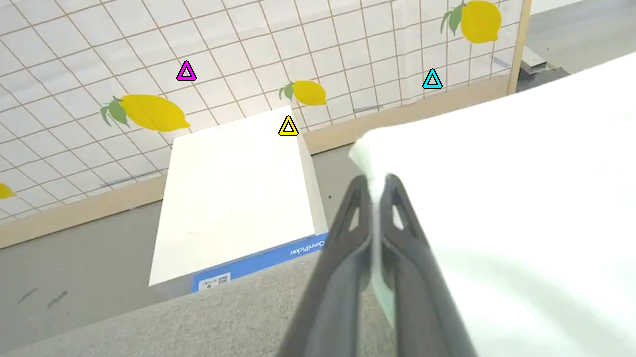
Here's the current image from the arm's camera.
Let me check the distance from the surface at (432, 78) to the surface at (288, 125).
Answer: Roughly 11.9 inches
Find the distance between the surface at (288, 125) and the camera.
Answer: Roughly 24.8 inches
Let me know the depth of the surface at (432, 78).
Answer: Roughly 26.3 inches
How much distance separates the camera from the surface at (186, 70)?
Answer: Roughly 23.0 inches
